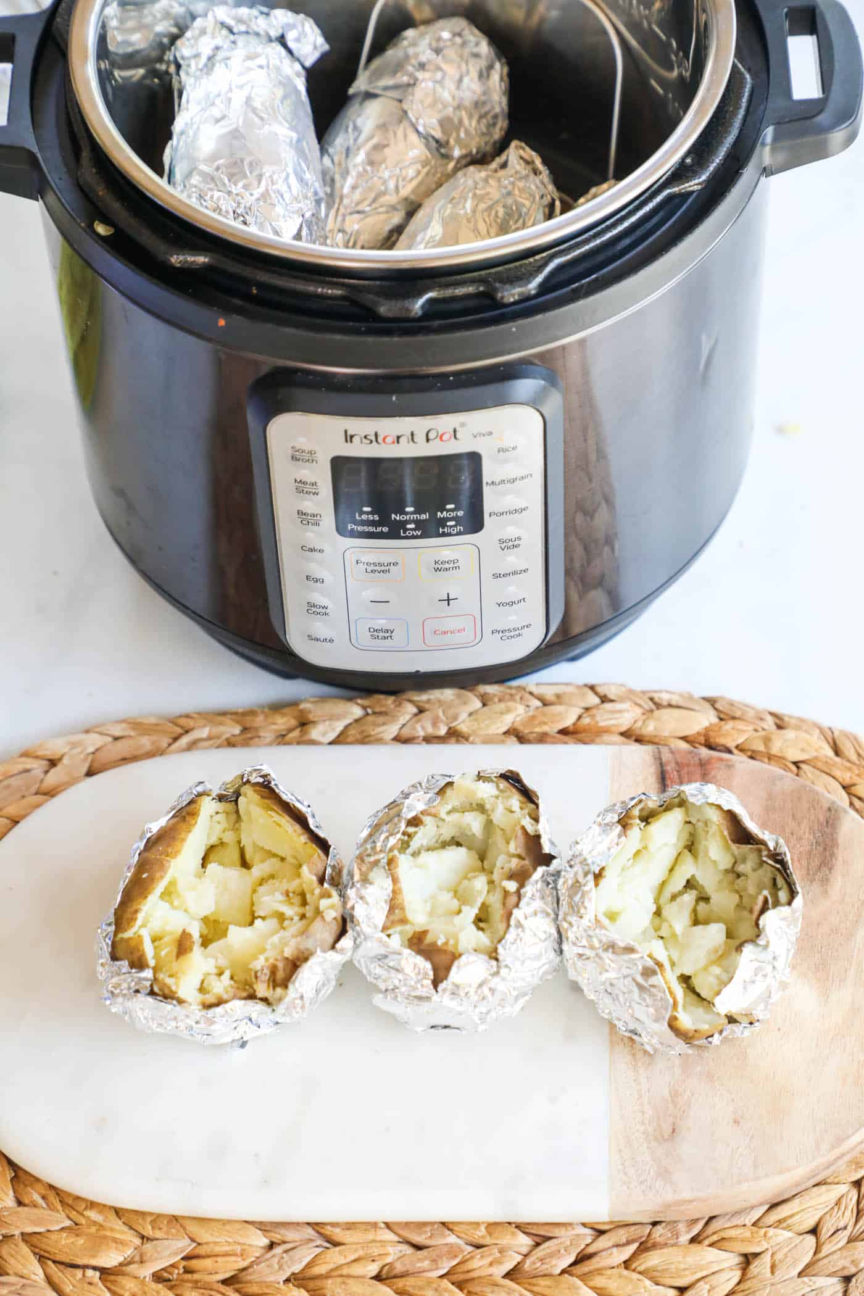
At what distance from the camera does the split baked potato located at (690, 902) appear? Reply in plain English.

About 810 millimeters from the camera.

How far away from the viewer does the foil-wrapped potato located at (680, 916) sit? Reply in plain English.

It's roughly 807 millimeters from the lens.

Depth reading at the control panel? Reply in plain English.

812 millimeters from the camera.

Measured from the camera, is the surface at (122, 943) farther than the surface at (558, 121)?

No

